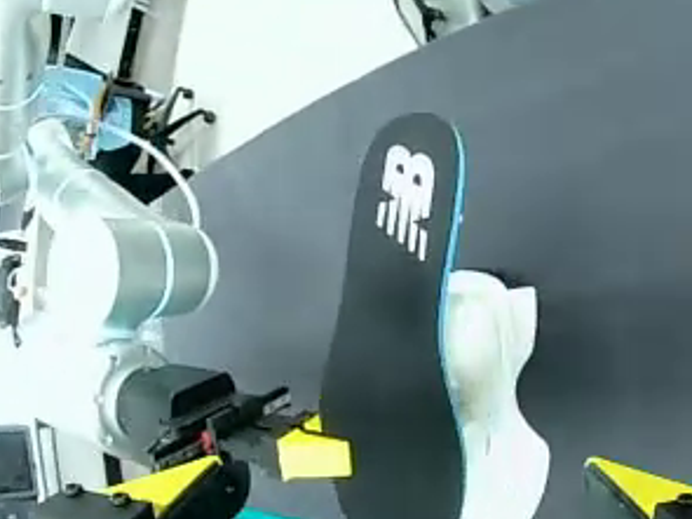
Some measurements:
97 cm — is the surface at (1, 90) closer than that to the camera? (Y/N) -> Y.
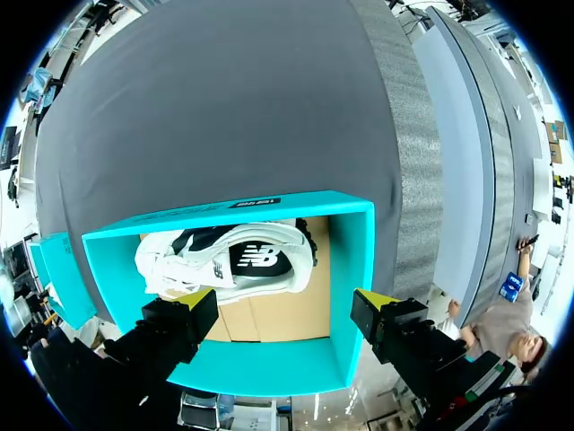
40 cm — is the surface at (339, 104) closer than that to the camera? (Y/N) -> Y.
